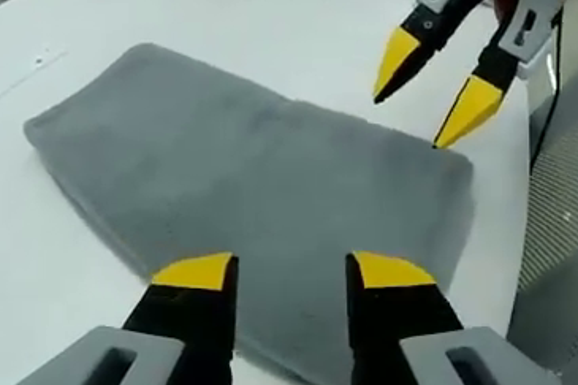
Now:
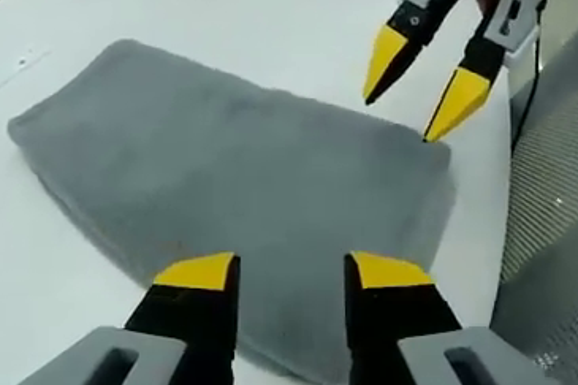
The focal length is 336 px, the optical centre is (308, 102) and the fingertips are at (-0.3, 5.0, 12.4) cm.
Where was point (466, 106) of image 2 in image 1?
[478, 114]
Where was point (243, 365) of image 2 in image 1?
[248, 369]
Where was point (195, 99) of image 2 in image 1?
[217, 106]
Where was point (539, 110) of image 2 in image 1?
[556, 127]
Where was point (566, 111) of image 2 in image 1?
out of view
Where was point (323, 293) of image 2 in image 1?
[329, 298]
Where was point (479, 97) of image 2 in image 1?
[491, 106]
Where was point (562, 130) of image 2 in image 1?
[576, 147]
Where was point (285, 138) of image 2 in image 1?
[307, 149]
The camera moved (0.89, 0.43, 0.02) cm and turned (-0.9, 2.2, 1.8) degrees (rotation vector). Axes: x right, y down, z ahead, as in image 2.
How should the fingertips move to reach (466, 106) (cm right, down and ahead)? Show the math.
Match in image 1: (478, 114)
Lens distortion: too large to triangulate
Depth by eye ≈ 18.0 cm
Right of the camera ≈ 9.2 cm
Down from the camera ≈ 0.3 cm
Offset = (right, down, depth) − fingertips = (9.2, 0.3, 18.0) − (-0.3, 5.0, 12.4) = (9.5, -4.7, 5.6) cm
If I closed now, would that point be between the fingertips? no
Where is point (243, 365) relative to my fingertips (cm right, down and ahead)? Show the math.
Match in image 1: (248, 369)
Lens distortion: too large to triangulate
Depth by eye ≈ 13.3 cm
Right of the camera ≈ -3.4 cm
Down from the camera ≈ 13.7 cm
Offset = (right, down, depth) − fingertips = (-3.4, 13.7, 13.3) − (-0.3, 5.0, 12.4) = (-3.1, 8.7, 0.9) cm
If I closed now, would that point be between the fingertips? no
